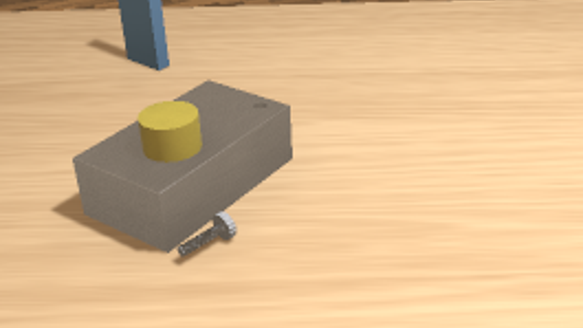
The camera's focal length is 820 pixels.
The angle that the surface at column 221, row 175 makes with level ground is 90 deg.
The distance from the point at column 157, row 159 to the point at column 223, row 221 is 1.8 in.
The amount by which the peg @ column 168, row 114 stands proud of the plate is 0.8 in.
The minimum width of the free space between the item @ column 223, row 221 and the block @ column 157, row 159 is 0.3 in.
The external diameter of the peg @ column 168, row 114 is 1.2 in.
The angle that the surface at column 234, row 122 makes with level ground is 0 deg.
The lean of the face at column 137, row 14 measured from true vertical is 0 deg.
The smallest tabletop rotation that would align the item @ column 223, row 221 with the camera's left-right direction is 45 deg.
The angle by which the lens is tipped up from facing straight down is 58 deg.
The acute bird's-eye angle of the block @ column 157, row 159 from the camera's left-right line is 54 deg.
